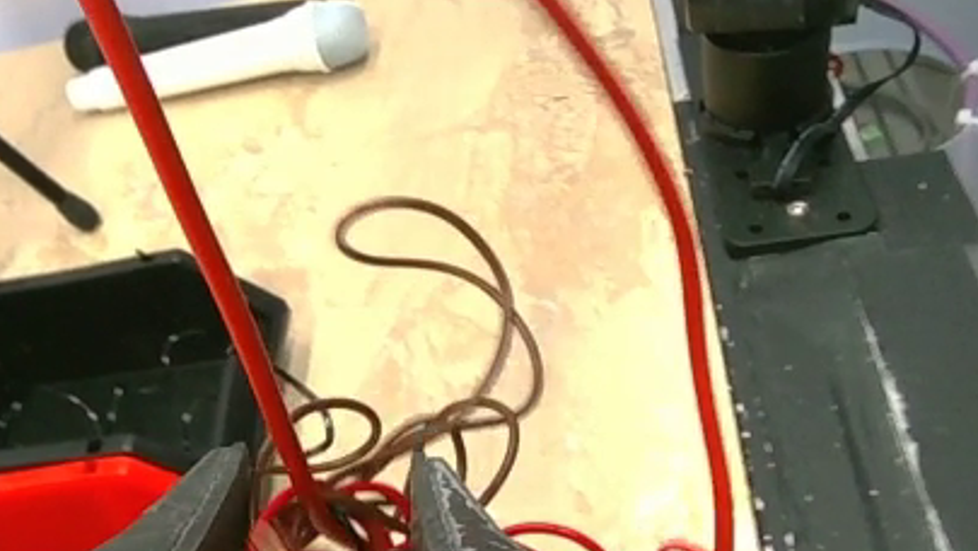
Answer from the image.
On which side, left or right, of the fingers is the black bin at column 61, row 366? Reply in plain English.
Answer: Pretty sure it's left.
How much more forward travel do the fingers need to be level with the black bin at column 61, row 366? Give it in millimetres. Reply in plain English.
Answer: Something like 247 mm.
